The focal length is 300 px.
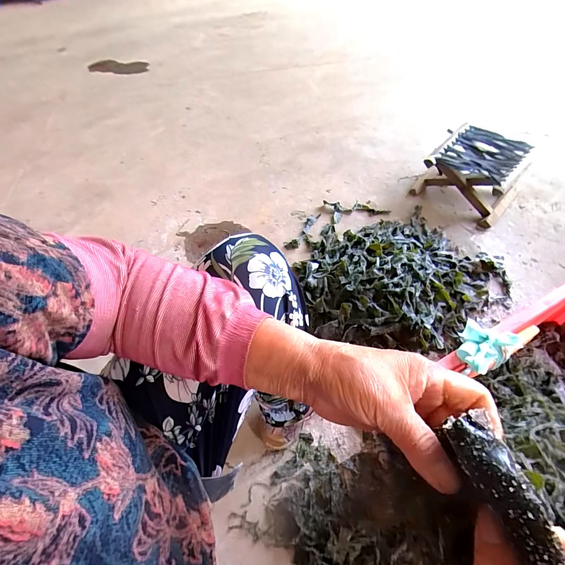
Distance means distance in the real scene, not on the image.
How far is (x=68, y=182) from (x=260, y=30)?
1553 millimetres

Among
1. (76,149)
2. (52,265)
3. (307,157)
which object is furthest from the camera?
(76,149)

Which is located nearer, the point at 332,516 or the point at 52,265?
the point at 52,265

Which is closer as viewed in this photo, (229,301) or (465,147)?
(229,301)

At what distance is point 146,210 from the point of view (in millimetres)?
1014

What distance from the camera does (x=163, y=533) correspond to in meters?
0.217

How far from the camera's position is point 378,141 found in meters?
1.151

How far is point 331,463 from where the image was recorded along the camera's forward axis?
550 mm

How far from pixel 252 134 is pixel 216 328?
1.148 meters

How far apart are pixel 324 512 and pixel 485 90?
5.660ft

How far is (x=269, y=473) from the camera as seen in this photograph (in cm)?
55.4

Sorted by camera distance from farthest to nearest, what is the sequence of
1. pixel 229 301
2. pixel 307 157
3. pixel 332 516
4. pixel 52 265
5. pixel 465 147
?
pixel 307 157, pixel 465 147, pixel 332 516, pixel 229 301, pixel 52 265

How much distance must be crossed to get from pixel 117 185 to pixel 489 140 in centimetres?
123.4

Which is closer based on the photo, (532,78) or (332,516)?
(332,516)

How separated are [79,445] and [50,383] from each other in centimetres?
4.2

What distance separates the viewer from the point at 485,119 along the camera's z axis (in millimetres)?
1427

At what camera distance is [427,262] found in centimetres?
72.6

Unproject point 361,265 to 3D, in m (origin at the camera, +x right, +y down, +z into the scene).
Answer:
(0.182, -0.040, 0.692)

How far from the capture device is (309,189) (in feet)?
3.348

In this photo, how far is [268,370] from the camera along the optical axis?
22.0cm

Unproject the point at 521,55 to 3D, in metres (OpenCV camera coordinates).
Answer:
(0.975, -0.926, 1.219)

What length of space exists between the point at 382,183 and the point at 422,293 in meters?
0.501

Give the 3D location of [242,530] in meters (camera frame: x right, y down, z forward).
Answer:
(-0.068, 0.421, 0.508)
